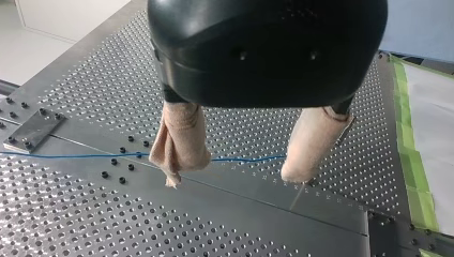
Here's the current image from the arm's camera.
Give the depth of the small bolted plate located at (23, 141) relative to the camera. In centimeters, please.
54.9 centimeters.
